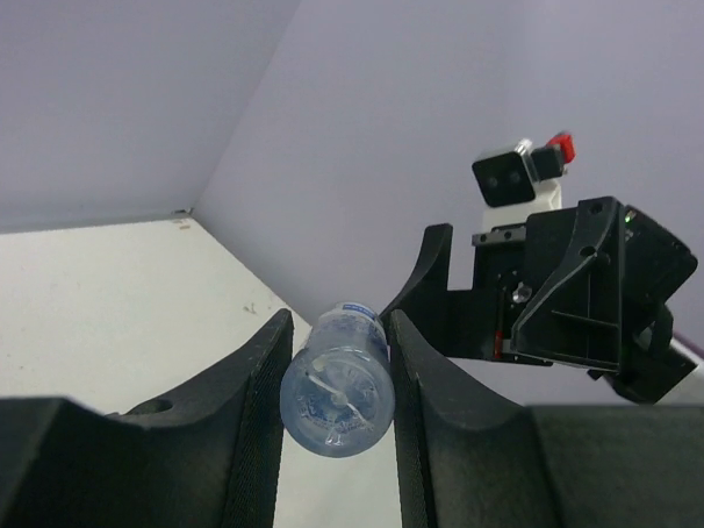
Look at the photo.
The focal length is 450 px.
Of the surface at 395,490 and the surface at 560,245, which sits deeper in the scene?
Looks like the surface at 395,490.
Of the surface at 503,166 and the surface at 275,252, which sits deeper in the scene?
Looks like the surface at 275,252.
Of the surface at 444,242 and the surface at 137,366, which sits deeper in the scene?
Looks like the surface at 137,366.
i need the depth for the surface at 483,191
Maybe 34.0 cm.
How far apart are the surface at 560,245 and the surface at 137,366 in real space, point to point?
They're about 51.6 cm apart.
